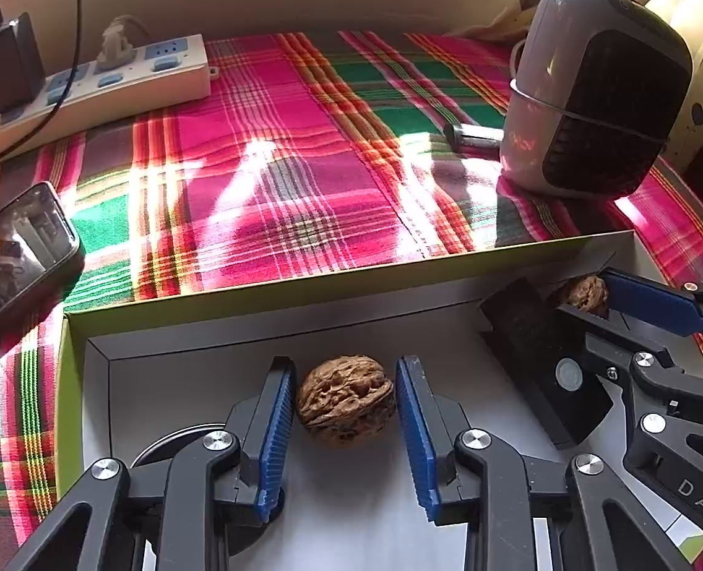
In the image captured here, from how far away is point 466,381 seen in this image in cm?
13.7

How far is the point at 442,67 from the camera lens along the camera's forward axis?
0.304 meters

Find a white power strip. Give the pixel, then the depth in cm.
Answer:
(83, 104), 18.4 cm

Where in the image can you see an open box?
[281, 289]

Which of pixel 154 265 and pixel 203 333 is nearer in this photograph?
pixel 203 333

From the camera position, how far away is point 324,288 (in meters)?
0.117

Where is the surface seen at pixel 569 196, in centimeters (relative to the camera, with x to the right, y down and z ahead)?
(13.5, -5.4, 20.4)

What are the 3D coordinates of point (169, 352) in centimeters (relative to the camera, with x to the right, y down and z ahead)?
(-6.5, 2.4, 12.4)

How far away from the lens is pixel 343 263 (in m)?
0.162

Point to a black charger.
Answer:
[9,64]

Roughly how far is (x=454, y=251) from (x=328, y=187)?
0.070 meters

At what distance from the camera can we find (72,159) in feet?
0.600

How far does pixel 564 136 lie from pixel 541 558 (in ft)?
0.631

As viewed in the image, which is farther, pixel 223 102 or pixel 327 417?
pixel 223 102

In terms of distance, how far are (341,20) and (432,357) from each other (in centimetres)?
37.8

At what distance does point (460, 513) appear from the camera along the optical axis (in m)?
0.068

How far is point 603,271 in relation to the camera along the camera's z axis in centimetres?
14.8

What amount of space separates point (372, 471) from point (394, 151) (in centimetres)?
17.2

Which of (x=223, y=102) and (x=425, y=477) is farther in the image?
(x=223, y=102)

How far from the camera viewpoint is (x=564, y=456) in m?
0.123
